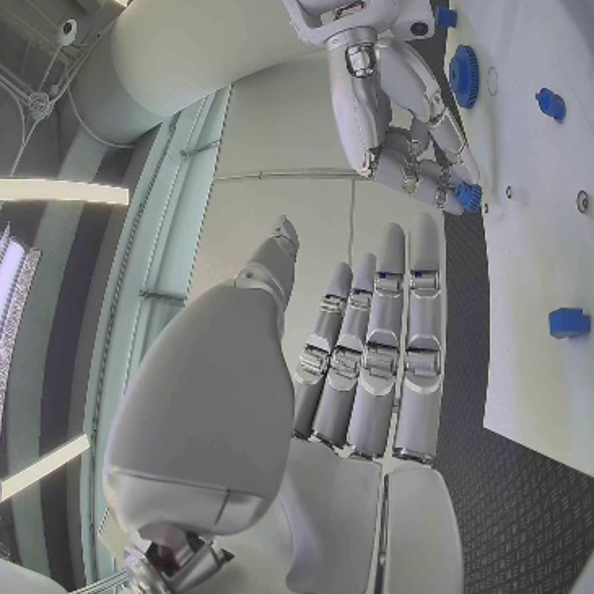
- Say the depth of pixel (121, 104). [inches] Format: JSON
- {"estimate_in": 41.1}
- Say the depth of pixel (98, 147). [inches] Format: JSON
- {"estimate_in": 49.8}
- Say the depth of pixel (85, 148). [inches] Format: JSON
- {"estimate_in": 44.9}
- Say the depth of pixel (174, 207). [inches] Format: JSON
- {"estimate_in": 69.5}
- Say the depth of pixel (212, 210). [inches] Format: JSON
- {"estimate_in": 50.8}
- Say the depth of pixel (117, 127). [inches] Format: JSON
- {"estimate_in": 47.9}
